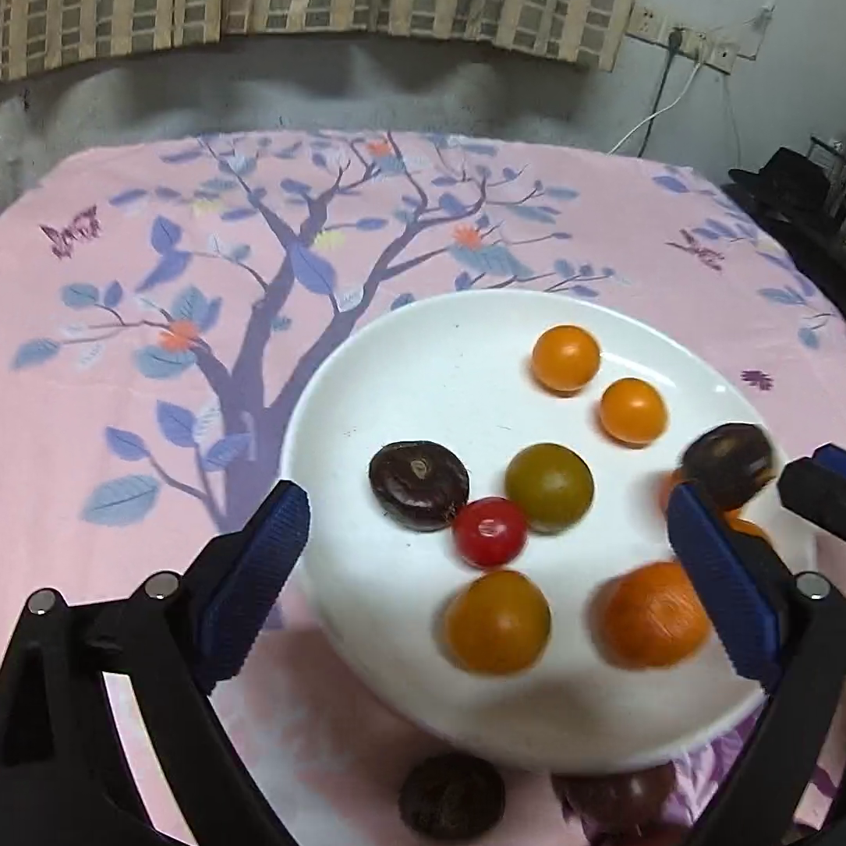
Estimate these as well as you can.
Starting your eye at the green-yellow fruit near x=548, y=487 in the image and moving it to the dark wrinkled fruit near x=419, y=483, does your gaze move right or left? Answer in JSON. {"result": "left"}
Suppose someone exchanges the positions of the green-yellow fruit near x=548, y=487 and the dark wrinkled fruit near x=419, y=483; where would the dark wrinkled fruit near x=419, y=483 sit relative to the green-yellow fruit near x=548, y=487 in the photo, right or left? Answer in JSON. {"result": "right"}
Say the TV stand near x=838, y=284 is blown rightward. Does it drift toward the middle or the edge of the image? Answer in JSON. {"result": "the edge"}
